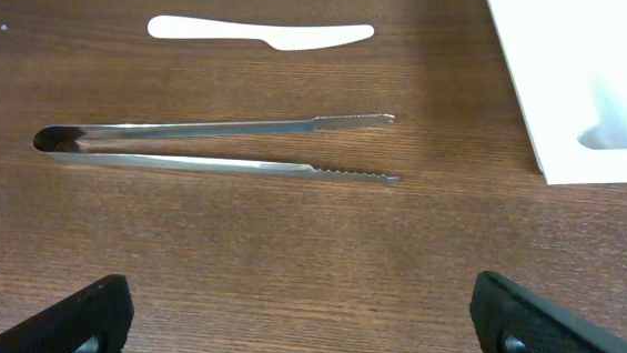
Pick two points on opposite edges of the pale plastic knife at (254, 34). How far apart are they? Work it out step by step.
True size ~ 17.1 cm
Edges: (147, 29), (362, 39)
Apparent size = sqrt((362 - 147)**2 + (39 - 29)**2) = 215 px
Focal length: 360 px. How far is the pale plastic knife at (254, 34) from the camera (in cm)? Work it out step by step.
Depth = focal length * true size / apparent size = 360 * 17.1 / 215 = 28.6 cm
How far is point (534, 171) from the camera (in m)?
0.20
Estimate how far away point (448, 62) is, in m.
0.24
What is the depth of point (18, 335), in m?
0.06
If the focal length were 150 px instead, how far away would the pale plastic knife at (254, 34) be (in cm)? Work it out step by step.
Depth = focal length * true size / apparent size = 150 * 17.1 / 215 = 11.9 cm
